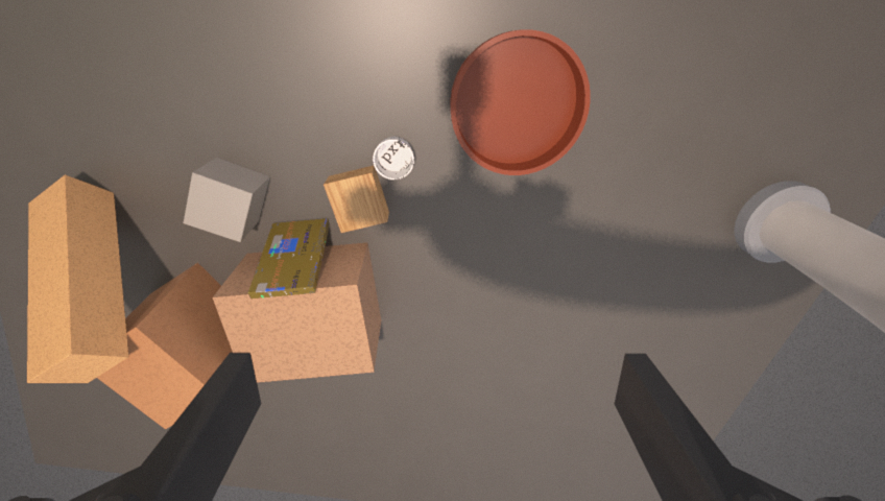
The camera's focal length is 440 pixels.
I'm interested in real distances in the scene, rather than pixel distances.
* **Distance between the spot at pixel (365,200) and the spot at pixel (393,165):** 4.6 centimetres
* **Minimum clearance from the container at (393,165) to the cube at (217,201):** 11.0 centimetres
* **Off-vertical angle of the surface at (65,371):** 49 deg
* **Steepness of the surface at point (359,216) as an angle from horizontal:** 0 deg
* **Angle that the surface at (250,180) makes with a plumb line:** 0 deg
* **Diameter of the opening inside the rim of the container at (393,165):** 3.6 centimetres
